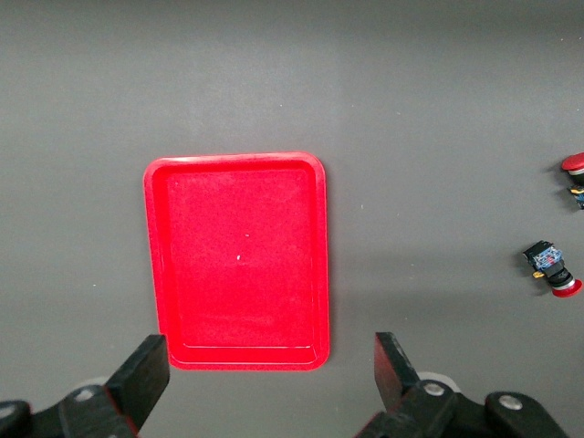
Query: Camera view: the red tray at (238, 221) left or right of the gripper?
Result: My answer: left.
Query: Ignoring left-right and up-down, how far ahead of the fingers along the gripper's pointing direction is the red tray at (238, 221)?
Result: Looks like 37.9 cm.
